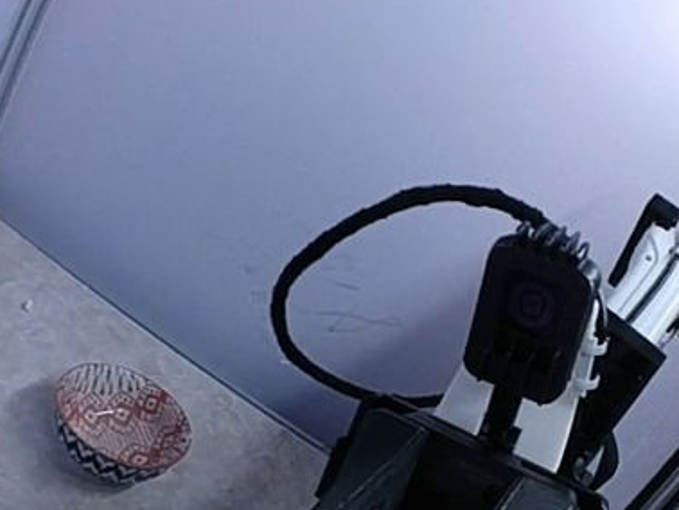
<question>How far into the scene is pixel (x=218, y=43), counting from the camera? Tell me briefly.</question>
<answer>About 721 millimetres from the camera.</answer>
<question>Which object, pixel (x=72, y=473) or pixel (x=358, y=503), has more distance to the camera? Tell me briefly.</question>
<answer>Looks like pixel (x=72, y=473).</answer>
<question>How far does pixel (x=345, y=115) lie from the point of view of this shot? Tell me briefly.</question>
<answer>Depth: 702 millimetres.</answer>
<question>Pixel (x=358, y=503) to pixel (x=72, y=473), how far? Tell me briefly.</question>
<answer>Straight line: 377 millimetres.</answer>
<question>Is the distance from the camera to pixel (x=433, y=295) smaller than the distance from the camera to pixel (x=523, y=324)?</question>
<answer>No</answer>
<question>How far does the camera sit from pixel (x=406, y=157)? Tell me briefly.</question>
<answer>Approximately 694 millimetres.</answer>
